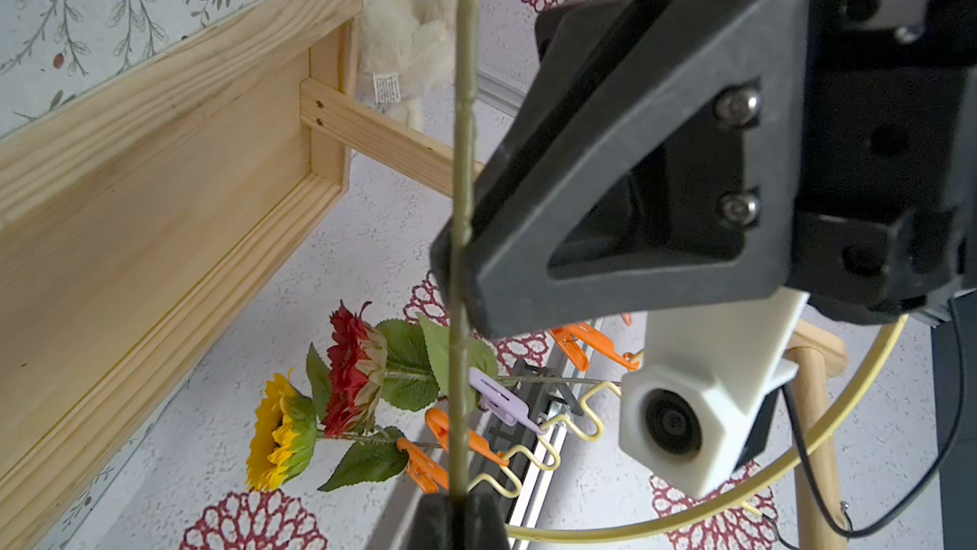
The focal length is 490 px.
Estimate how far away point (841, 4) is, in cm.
9.9
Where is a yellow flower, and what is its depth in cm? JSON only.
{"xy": [286, 424], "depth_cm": 42.6}
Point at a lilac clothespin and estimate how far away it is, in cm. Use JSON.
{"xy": [498, 399], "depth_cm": 43.1}
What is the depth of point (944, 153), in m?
0.095
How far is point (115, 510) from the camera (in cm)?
55.4
